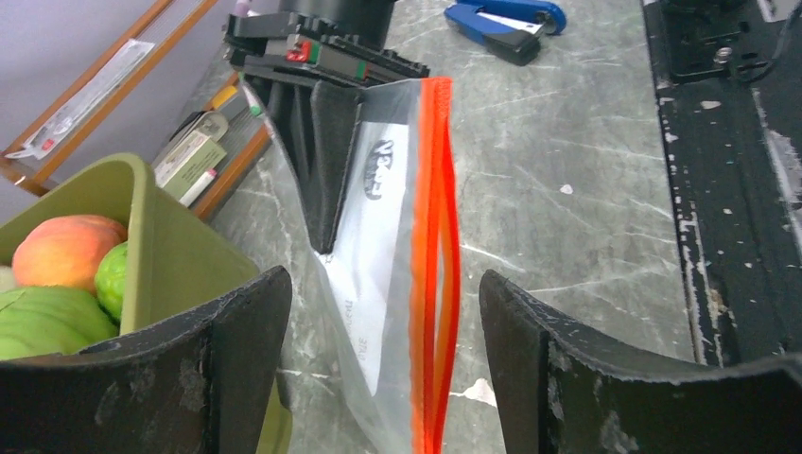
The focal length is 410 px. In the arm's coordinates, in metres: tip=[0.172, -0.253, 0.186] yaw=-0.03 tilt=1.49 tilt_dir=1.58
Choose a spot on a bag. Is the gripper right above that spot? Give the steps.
Bag: at (391, 264)
Spot straight below the gripper: (392, 286)
Error right in the picture ≈ 0.001 m
Error up in the picture ≈ 0.008 m
Picture right, in the arm's axes = (cos(yaw), sin(yaw)) = (cos(-0.03), sin(-0.03)) = (1.000, -0.030)
Picture up, in the arm's axes = (-sin(yaw), cos(yaw)) = (0.030, 1.000)
Move = error right * picture right + error up * picture up = 0.001 * (1.000, -0.030) + 0.008 * (0.030, 1.000) = (0.001, 0.008) m
Target = tip + move = (0.172, -0.253) + (0.001, 0.008) = (0.173, -0.245) m
Length of the move = sqrt(0.001^2 + 0.008^2) = 0.008 m
Lined up (within 0.02 m)? 0.008 < 0.02, so yes
